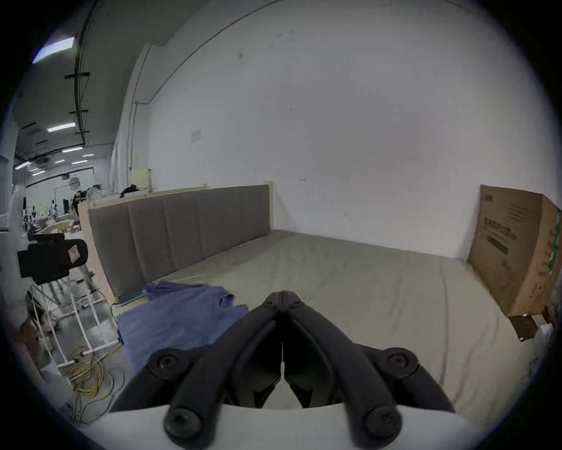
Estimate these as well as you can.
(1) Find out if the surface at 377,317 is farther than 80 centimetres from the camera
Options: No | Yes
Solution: No
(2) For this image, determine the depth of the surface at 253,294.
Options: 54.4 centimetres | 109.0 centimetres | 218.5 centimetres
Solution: 54.4 centimetres
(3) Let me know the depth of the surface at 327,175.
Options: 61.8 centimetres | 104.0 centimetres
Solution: 104.0 centimetres
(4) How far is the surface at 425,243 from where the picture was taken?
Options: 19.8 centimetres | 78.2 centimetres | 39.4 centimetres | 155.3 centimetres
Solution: 78.2 centimetres
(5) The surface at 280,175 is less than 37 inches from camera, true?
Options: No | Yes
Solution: No
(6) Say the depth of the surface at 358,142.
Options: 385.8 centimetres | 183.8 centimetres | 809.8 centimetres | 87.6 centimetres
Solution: 87.6 centimetres
